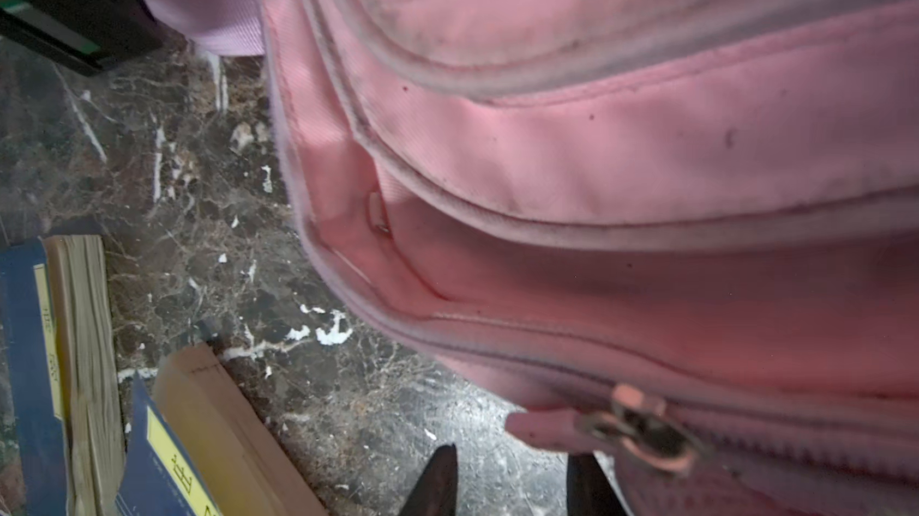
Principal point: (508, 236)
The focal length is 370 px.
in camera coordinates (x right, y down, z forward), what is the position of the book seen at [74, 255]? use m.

-0.262, 0.000, 0.221

